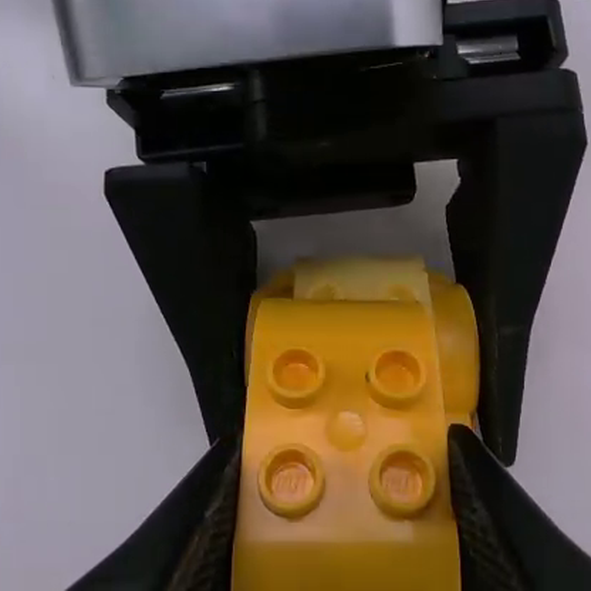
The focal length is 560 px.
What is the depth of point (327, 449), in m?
0.09
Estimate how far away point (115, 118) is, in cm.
22.6
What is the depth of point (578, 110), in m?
0.11
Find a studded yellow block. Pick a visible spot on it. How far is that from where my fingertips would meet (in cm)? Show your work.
Where the fingertips would meet: at (348, 461), depth: about 9.5 cm
Studded yellow block: at (362, 345), depth: about 9.5 cm
Ahead = object depth - fingertip depth = 9.5 - 9.5 = 0.0 cm
Right of the fingertips: about 0.3 cm
Down from the fingertips: about -2.0 cm
Distance = sqrt(ahead^2 + right^2 + down^2) = sqrt(0.0^2 + 0.3^2 + (-2.0)^2) = 2.0 cm
